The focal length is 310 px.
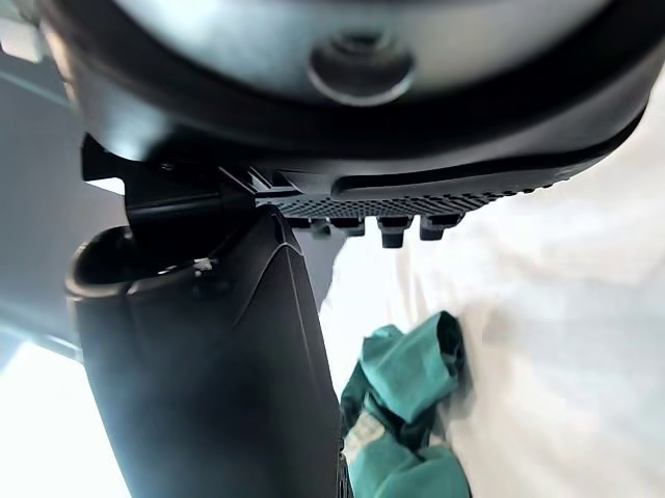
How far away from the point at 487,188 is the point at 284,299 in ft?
0.176

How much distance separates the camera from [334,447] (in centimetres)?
8.6

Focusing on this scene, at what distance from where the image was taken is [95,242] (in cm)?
6.1

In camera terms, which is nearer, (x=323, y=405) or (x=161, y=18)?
(x=161, y=18)

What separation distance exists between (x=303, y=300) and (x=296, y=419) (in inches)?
1.04

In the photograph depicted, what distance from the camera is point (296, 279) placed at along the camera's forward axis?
0.076 metres

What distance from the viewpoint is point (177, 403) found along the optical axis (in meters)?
0.053

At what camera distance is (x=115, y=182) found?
0.070 metres

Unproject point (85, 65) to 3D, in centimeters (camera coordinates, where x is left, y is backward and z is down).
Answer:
(3.8, -4.7, -2.8)

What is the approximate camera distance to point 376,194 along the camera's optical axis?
7.7cm

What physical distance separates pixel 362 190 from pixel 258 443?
5.7 centimetres

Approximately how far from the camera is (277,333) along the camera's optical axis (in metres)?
0.065

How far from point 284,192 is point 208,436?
2.16 inches

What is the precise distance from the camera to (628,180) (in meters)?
0.122

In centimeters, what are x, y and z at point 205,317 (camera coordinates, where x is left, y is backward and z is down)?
(2.2, -5.1, 1.1)

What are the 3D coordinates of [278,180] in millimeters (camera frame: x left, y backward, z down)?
(14, -72, -17)

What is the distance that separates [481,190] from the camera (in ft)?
0.248

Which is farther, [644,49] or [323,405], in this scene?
[323,405]

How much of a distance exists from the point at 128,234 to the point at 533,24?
0.076m

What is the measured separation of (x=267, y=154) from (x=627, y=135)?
7.0 centimetres
